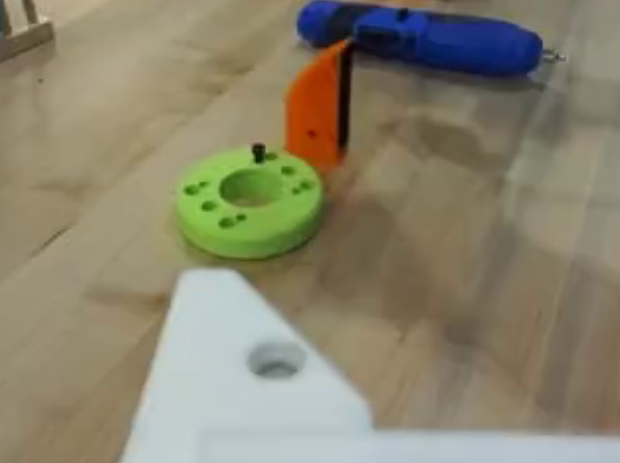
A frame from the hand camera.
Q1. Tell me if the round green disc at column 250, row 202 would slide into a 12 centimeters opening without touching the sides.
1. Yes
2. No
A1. 1

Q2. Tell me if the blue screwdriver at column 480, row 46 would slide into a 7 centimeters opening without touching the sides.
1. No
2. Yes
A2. 2

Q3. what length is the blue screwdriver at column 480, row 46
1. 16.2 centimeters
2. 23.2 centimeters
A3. 2

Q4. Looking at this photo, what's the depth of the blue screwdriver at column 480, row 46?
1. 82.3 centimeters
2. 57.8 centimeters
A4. 2

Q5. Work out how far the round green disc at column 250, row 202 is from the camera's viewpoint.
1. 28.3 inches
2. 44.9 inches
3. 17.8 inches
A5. 3

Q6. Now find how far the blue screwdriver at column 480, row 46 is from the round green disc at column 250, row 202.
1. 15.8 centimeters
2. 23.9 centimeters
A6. 2

